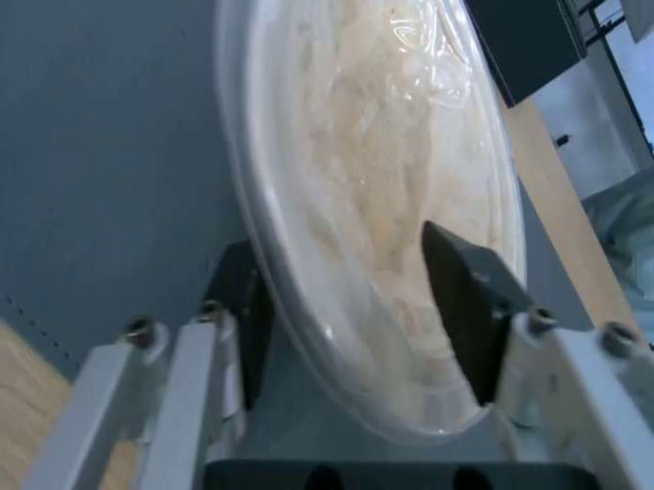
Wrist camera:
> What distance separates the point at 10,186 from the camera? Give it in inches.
4 inches
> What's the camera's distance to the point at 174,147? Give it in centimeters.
14 centimeters
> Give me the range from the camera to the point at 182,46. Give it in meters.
0.15 meters
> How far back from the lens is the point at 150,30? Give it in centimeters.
14 centimeters
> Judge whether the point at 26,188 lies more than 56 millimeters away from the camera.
yes
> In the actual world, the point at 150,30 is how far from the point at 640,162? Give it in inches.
115 inches
